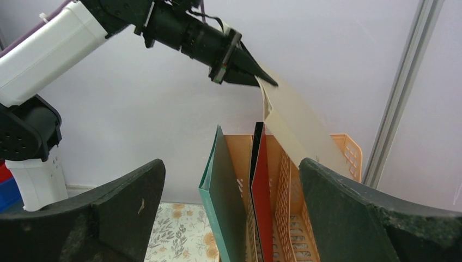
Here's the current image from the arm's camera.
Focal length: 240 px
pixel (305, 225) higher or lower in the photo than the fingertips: lower
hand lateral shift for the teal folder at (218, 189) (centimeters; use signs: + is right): -2.5
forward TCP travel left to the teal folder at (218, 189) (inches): 4.3
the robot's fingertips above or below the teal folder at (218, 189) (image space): above
